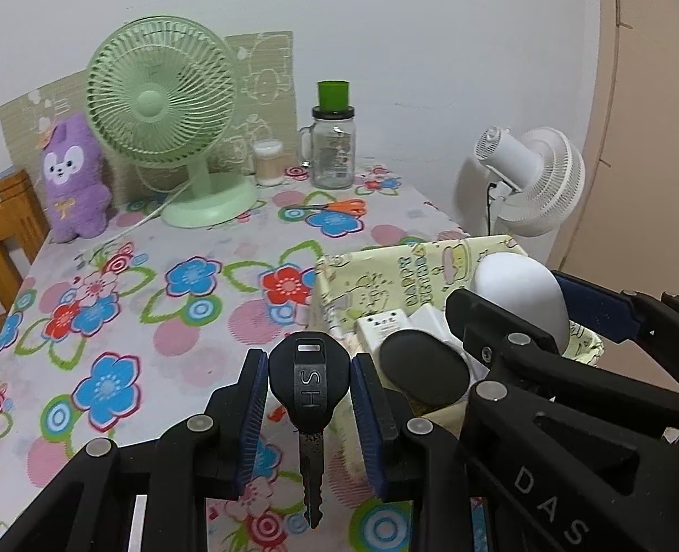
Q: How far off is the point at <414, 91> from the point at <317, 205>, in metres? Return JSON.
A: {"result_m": 0.380}
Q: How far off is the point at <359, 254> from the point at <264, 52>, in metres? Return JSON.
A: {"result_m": 0.480}
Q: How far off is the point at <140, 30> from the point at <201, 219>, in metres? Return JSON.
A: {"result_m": 0.299}
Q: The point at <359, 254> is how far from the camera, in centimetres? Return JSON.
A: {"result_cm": 27.4}
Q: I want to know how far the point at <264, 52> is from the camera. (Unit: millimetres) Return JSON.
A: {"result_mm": 512}
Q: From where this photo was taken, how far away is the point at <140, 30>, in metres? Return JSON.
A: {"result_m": 0.270}
